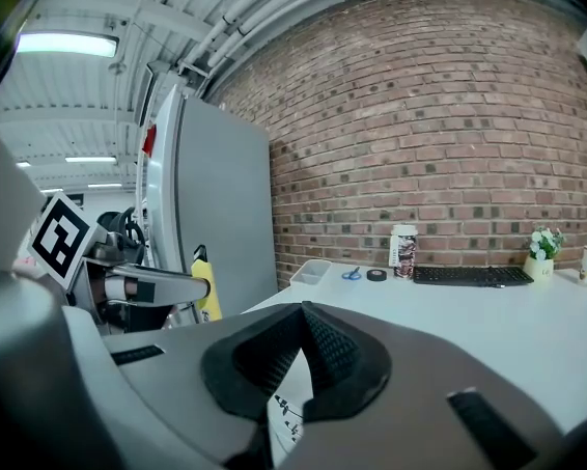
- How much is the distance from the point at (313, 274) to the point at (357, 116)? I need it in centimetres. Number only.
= 70.3
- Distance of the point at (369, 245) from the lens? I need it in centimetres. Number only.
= 63.2
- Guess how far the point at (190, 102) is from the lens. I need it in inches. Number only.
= 16.9
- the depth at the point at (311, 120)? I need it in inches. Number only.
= 27.6
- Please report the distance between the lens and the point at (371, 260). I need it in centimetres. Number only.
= 63.6
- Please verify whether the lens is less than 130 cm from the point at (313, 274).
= Yep
